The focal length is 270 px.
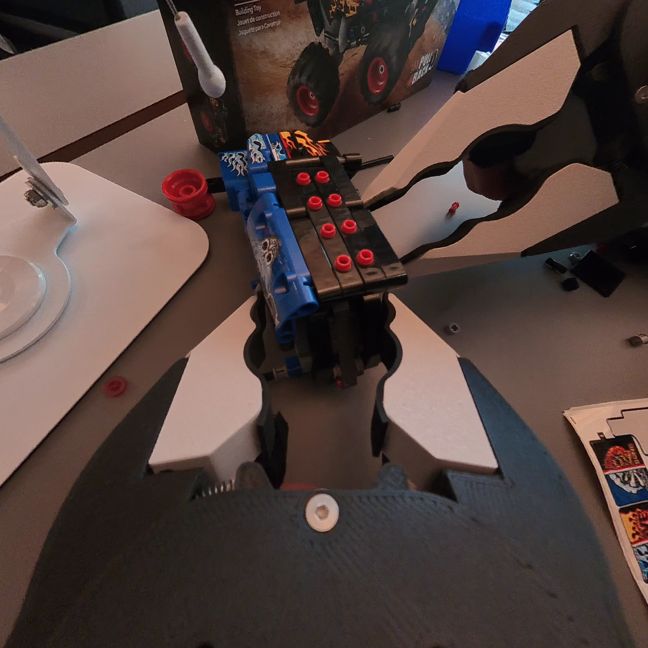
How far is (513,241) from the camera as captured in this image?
0.125m

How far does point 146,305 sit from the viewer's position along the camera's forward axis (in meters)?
0.173

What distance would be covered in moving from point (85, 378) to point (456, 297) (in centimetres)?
24.0

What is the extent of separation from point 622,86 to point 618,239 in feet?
0.626

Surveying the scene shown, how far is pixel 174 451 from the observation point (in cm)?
6.3

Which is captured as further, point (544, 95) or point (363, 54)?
point (363, 54)

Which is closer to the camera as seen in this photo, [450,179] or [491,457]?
[491,457]

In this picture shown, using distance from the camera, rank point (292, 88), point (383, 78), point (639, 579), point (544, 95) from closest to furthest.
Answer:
point (544, 95) → point (639, 579) → point (292, 88) → point (383, 78)

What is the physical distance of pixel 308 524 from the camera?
4.8 centimetres

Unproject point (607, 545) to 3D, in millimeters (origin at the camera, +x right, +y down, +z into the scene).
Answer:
(147, 115, 141)

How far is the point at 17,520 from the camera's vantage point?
0.126 metres

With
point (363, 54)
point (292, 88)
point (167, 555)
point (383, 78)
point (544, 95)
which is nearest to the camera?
point (167, 555)

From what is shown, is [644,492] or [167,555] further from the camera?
[644,492]

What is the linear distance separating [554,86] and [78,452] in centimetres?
27.0

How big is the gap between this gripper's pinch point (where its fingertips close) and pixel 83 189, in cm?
21.1

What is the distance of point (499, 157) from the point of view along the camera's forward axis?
0.451ft

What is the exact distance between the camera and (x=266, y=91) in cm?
18.8

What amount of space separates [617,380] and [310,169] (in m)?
0.236

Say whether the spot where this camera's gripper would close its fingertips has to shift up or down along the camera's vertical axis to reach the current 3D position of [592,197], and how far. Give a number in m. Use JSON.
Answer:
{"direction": "up", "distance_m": 0.039}

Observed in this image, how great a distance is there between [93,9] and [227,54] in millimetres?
833

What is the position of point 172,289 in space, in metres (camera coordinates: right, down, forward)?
(-0.100, -0.023, 0.179)

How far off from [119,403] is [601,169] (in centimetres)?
26.3

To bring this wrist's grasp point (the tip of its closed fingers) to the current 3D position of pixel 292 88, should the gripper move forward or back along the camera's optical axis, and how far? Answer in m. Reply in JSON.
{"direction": "forward", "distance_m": 0.047}

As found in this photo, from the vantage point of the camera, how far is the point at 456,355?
9.3 cm

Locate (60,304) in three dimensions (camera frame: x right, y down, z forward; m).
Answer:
(-0.157, -0.012, 0.163)

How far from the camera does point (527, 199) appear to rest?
0.121 metres

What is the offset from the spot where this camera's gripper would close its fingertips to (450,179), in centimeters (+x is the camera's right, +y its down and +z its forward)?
(11.8, -12.0, 10.2)
